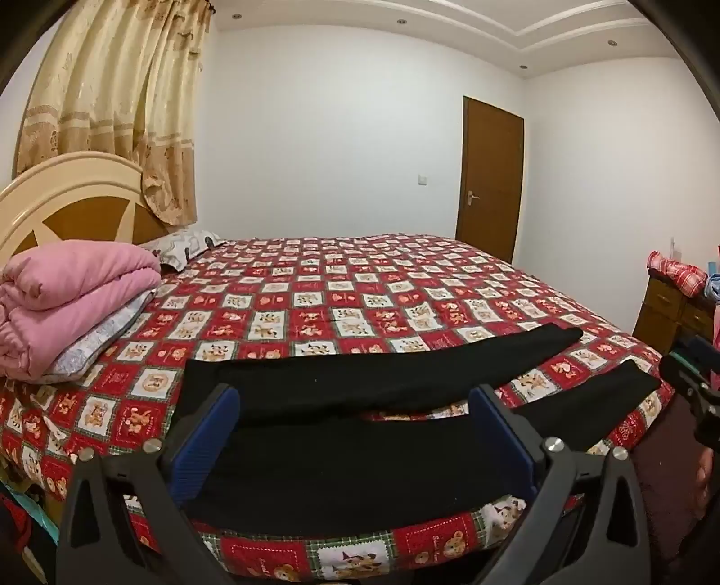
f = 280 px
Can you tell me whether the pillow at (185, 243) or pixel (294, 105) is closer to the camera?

Should be the pillow at (185, 243).

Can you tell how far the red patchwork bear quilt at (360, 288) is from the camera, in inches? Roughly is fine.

Close to 33 inches.

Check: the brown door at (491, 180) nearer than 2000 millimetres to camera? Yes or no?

No

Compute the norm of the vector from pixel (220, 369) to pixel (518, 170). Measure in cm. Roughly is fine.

Approximately 348 centimetres.

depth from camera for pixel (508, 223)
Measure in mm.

2782 millimetres from the camera.

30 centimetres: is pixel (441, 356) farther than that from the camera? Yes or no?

Yes

